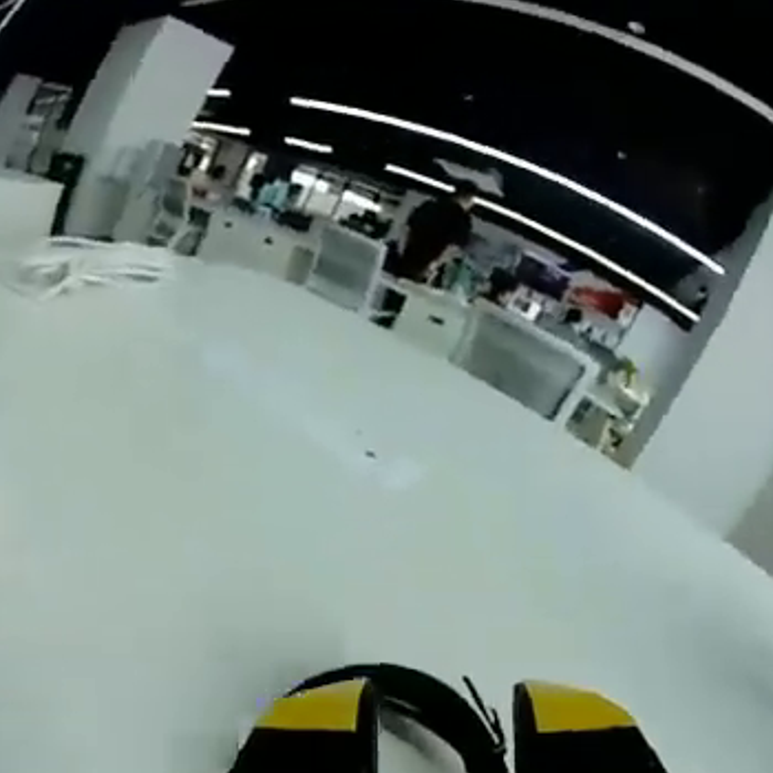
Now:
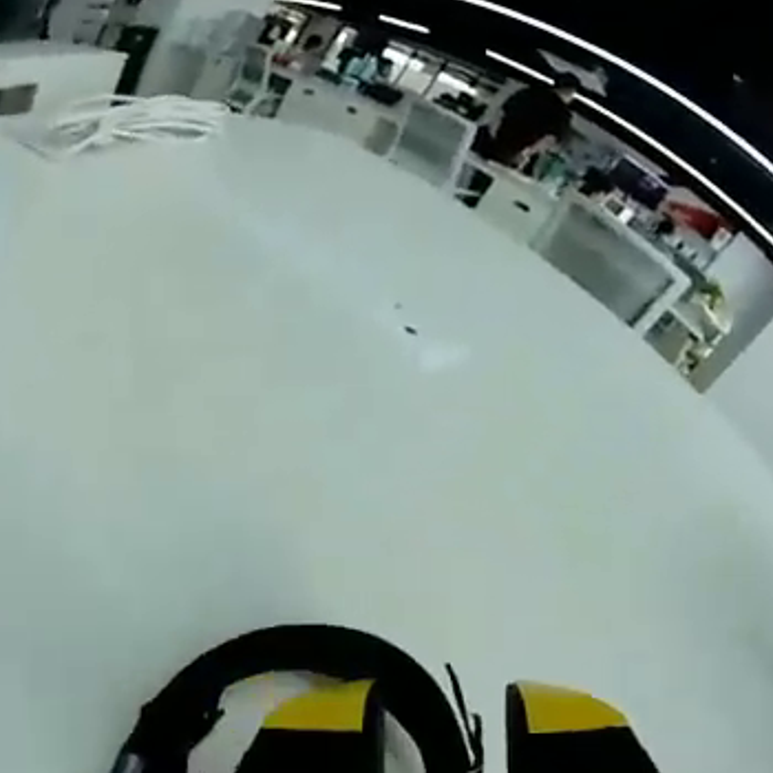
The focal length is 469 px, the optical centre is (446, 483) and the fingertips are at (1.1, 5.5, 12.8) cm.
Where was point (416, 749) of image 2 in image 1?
[452, 751]
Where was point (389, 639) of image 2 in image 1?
[410, 666]
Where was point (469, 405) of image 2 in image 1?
[429, 506]
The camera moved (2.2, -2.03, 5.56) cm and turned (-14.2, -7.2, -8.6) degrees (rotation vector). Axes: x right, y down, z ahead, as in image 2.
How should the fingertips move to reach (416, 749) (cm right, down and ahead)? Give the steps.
Match in image 1: (452, 751)
Lens distortion: large, but it mostly cancels out here
Without the rotation = (452, 751) rotated by (14.2, 7.2, 8.6) degrees = (480, 617)
Disparity in y = 617 − 749 = -132 px
Pixels from centre = 617 − 483 = 134 px
Depth = (focal length × move down − pixels from centre × move ahead) ÷ disparity = (469 × (-2.03) − 134 × 5.56) ÷ (-132) = (-952.07 − 745.04) ÷ (-132) = -1697.11 ÷ (-132) = 12.9 cm
Right of the camera ≈ -0.9 cm
Down from the camera ≈ 8.3 cm
Offset = (right, down, depth) − fingertips = (-0.9, 8.3, 12.9) − (1.1, 5.5, 12.8) = (-2.0, 2.8, 0.1) cm
Would the fingertips close on that exact spot? no
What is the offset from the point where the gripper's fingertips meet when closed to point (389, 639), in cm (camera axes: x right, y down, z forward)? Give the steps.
Match in image 1: (410, 666)
Lens distortion: too large to triangulate
Depth by eye ≈ 16.8 cm
Right of the camera ≈ -2.1 cm
Down from the camera ≈ 5.8 cm
Offset = (right, down, depth) − fingertips = (-2.1, 5.8, 16.8) − (1.1, 5.5, 12.8) = (-3.2, 0.3, 4.0) cm
Would the fingertips close on that exact spot? no
